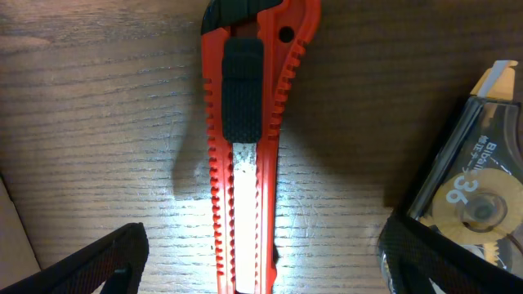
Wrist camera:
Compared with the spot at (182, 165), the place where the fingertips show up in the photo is lower.
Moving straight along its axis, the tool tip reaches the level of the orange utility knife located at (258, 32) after 20mm.
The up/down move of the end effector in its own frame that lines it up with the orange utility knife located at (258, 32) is 69mm up.
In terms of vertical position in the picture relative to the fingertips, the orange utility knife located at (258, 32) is further up.
